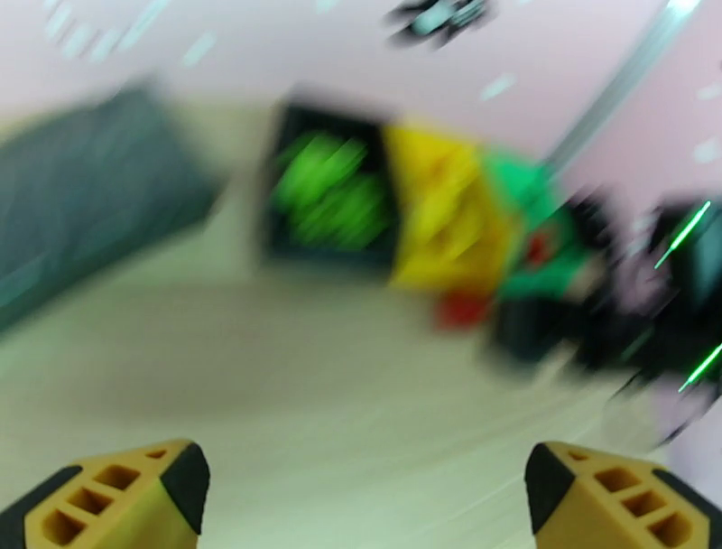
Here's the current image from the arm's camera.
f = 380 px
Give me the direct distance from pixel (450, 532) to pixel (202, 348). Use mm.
248 millimetres
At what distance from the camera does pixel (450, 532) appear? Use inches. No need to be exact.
10 inches
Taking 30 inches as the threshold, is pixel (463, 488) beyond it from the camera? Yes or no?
no
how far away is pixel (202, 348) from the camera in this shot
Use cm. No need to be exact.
27 centimetres
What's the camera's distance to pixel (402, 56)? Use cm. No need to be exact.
45 centimetres
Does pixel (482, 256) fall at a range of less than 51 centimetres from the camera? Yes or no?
yes
